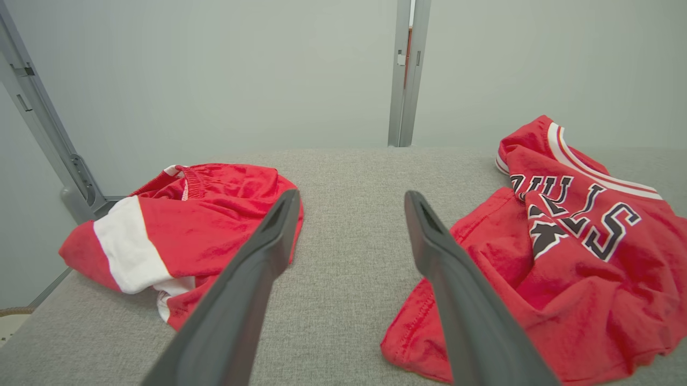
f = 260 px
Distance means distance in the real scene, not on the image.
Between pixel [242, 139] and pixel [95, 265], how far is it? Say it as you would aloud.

Sixty-three centimetres.

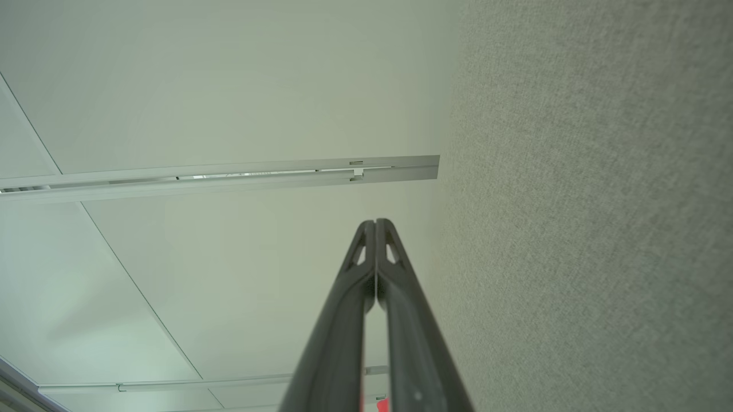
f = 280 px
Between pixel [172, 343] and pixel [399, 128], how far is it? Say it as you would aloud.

One hundred sixteen centimetres.

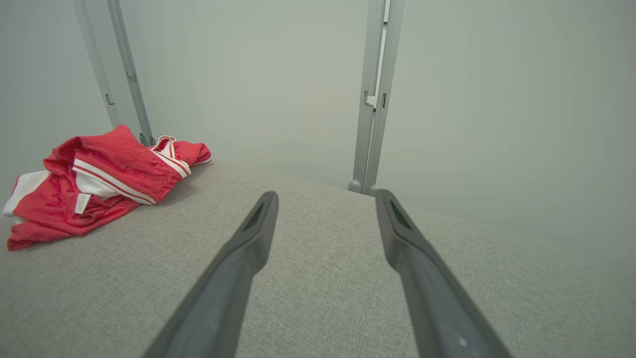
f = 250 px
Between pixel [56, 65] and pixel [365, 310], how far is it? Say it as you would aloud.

One hundred three centimetres.

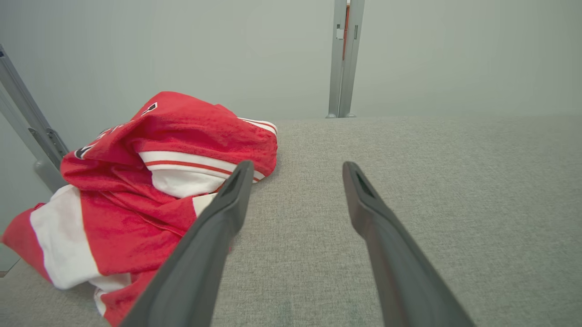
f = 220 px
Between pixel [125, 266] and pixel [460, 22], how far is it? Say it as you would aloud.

Eighty-seven centimetres.

